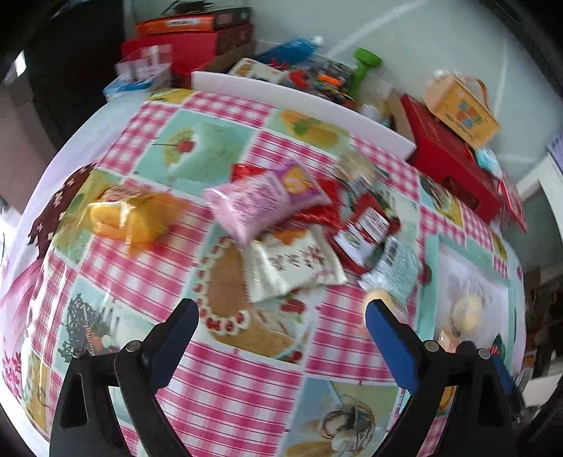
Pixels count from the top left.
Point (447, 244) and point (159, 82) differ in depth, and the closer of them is point (447, 244).
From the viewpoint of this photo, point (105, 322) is 14.3 centimetres away.
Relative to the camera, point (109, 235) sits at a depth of 14.8 centimetres.
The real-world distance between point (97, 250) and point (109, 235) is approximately 4.3 centimetres.
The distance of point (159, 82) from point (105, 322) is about 47.4 centimetres.
